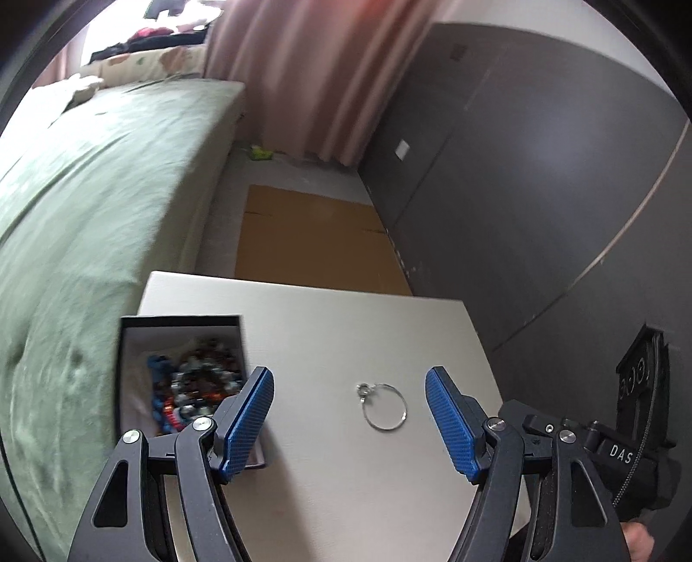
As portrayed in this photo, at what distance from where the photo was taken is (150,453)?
0.187 ft

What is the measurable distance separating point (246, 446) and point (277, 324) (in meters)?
0.195

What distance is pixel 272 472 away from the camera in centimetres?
17.8

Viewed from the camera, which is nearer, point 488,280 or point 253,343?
point 253,343

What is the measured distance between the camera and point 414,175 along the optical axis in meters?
1.069

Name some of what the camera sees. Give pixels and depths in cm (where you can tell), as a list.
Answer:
- green cover (87,208)
- open box (130,368): 14.9 cm
- thin hoop (384,407)
- dark wall panels (519,195): 60.2 cm
- white table (329,329): 28.8 cm

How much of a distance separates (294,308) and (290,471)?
16.9 cm

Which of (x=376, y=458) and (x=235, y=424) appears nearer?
(x=235, y=424)

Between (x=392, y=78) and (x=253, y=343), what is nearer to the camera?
(x=253, y=343)

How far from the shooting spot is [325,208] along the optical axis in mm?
1220

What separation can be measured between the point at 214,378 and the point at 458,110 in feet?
3.753

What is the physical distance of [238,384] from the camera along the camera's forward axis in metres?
0.178

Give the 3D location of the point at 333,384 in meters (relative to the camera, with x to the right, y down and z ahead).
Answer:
(-0.014, 0.081, 0.250)

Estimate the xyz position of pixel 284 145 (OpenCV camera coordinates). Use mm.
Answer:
(-362, -887, 1310)

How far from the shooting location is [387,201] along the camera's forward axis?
50.12 inches

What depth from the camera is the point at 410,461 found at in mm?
223

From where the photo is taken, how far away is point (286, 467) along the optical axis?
0.609 feet

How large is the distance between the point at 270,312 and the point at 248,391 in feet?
0.611
